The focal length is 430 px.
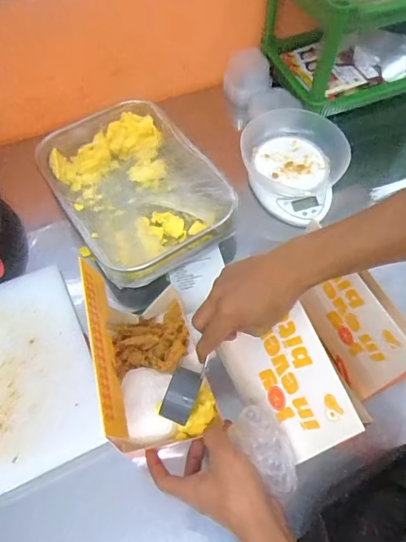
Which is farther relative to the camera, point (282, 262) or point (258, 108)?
point (258, 108)

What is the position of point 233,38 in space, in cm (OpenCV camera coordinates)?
(5.5, -41.8, 76.7)

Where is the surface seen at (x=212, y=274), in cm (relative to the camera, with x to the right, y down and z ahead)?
(1.3, 0.5, 60.1)

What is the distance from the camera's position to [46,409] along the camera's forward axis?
0.50 m

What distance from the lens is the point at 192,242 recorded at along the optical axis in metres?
0.56

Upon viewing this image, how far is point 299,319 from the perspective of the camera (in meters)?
0.42

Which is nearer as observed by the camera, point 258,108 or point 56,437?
point 56,437

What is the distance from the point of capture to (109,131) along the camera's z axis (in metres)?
0.67

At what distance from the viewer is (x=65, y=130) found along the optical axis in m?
0.67

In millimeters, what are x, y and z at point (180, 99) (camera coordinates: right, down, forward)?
(-41, -318, 790)

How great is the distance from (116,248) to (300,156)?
316 millimetres

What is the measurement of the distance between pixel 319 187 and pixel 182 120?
0.33 m

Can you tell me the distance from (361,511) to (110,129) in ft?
1.97

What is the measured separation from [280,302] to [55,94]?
1.752 ft

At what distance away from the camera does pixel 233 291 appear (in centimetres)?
39.6

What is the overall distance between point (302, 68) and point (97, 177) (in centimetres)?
40.8

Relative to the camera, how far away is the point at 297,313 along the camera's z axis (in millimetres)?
424

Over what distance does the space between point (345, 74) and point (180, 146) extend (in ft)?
1.08

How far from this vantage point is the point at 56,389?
0.51m

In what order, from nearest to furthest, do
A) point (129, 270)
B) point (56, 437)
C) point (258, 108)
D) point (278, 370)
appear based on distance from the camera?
point (278, 370), point (56, 437), point (129, 270), point (258, 108)

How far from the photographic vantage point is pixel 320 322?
499mm

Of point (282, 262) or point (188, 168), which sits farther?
point (188, 168)

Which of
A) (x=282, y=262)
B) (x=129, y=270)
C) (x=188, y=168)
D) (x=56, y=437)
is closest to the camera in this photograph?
(x=282, y=262)
